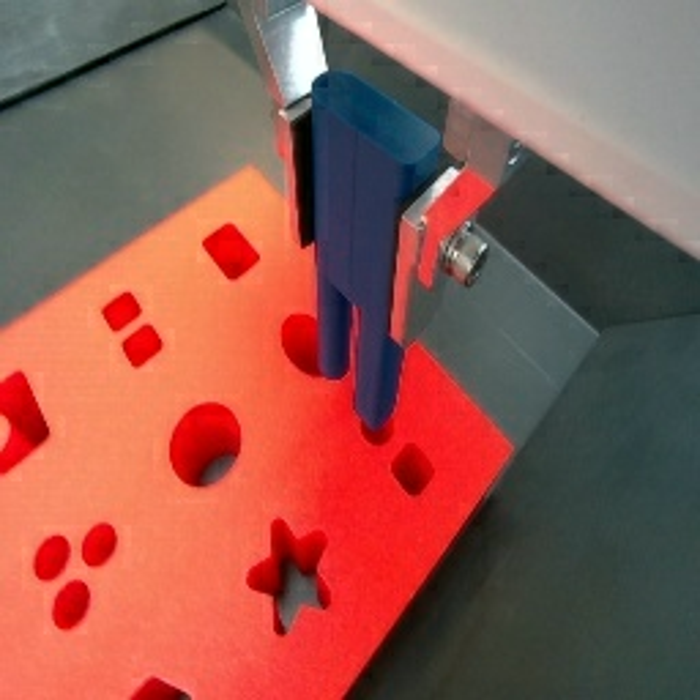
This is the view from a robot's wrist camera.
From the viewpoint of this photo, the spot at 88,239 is 34 cm away.
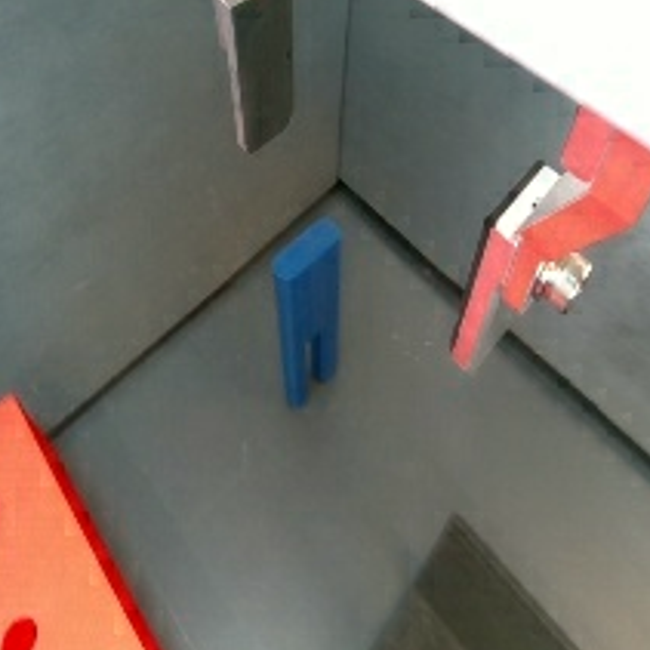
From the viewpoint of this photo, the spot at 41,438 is 28 cm away.
